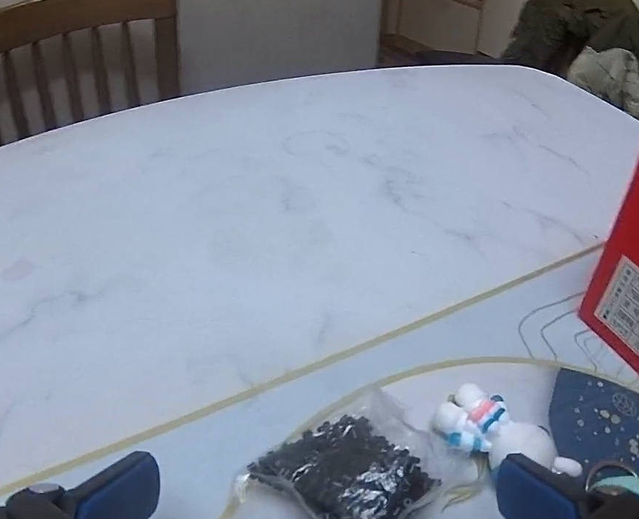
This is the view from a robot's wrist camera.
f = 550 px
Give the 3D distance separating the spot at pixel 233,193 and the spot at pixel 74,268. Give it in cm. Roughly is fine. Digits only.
10

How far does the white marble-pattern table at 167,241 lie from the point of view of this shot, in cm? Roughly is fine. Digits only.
29

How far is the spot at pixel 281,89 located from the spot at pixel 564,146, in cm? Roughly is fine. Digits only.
24

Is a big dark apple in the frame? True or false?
False.

